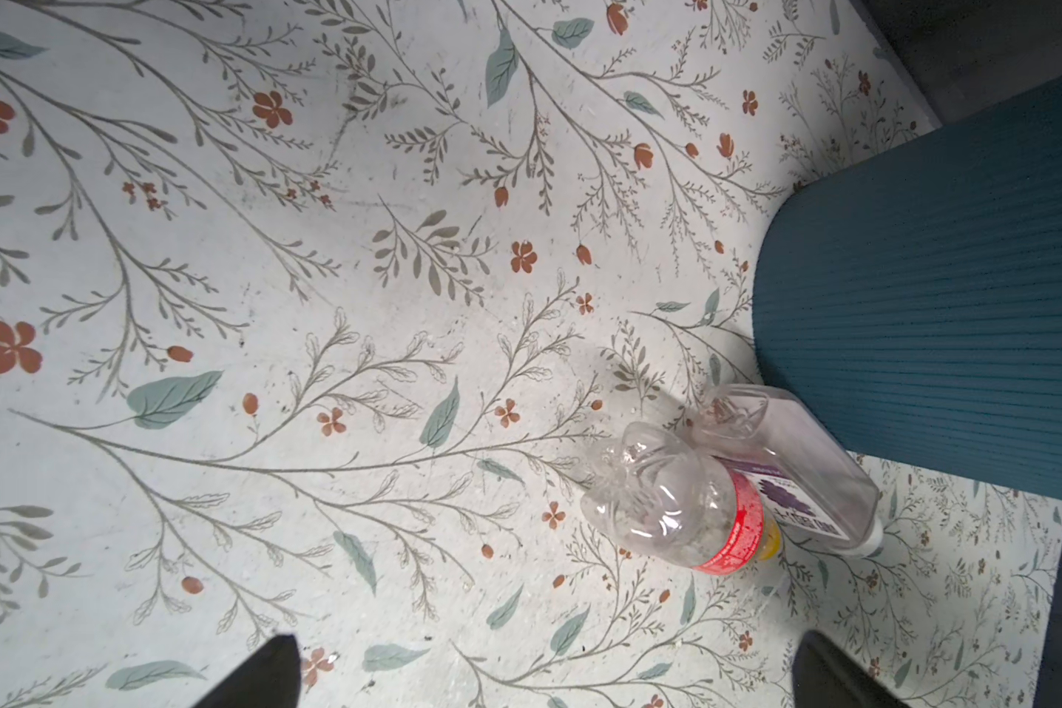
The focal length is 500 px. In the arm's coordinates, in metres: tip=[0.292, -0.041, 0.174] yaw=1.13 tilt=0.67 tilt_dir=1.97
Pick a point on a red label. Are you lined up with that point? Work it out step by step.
Red label: at (748, 530)
Going straight down, the gripper lands at: (377, 499)
Gap right in the picture ≈ 0.190 m
Gap up in the picture ≈ -0.027 m
Picture right, in the arm's axes = (cos(yaw), sin(yaw)) = (cos(1.13), sin(1.13)) = (0.427, 0.904)
Picture up, in the arm's axes = (-sin(yaw), cos(yaw)) = (-0.904, 0.427)
Move = gap right * picture right + gap up * picture up = 0.190 * (0.427, 0.904) + (-0.027) * (-0.904, 0.427) = (0.106, 0.160) m
New position = tip + move = (0.292, -0.041) + (0.106, 0.160) = (0.398, 0.119) m
Length of the move = sqrt(0.106^2 + 0.160^2) = 0.192 m
Lined up (within 0.02 m)? 0.192 >= 0.02, so no
